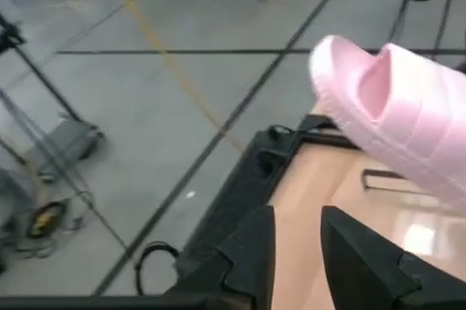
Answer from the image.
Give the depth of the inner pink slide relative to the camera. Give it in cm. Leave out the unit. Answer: 24.6
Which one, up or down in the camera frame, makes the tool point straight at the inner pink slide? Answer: up
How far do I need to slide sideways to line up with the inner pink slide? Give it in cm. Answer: right: 8.0
